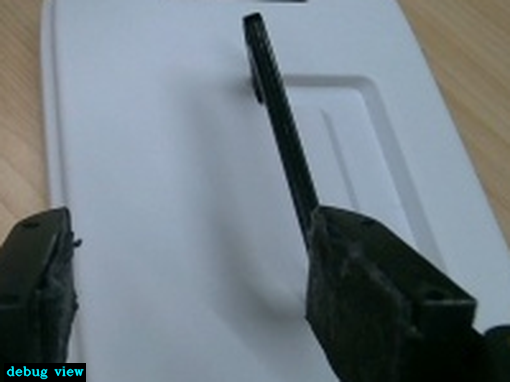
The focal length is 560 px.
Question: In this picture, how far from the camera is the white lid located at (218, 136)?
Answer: About 224 millimeters

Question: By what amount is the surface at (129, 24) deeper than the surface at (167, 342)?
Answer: About 61 millimeters

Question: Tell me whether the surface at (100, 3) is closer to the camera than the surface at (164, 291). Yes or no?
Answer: No

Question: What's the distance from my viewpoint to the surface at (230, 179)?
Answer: About 216 millimeters

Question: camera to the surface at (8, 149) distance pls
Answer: About 218 millimeters

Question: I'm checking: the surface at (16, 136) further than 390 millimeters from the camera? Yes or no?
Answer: No

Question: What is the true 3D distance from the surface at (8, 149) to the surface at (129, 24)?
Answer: About 75 millimeters

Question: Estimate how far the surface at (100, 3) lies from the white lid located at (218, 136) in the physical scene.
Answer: About 81 millimeters

